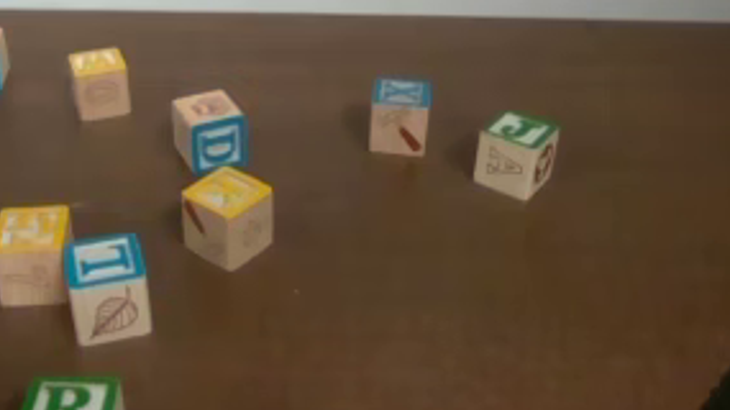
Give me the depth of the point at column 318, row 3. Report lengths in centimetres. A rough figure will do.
61 cm
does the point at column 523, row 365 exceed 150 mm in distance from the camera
Yes
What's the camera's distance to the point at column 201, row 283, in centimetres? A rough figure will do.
36 cm
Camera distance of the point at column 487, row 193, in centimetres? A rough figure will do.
43 cm
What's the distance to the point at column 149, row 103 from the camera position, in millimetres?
490 mm
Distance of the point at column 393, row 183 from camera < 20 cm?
No
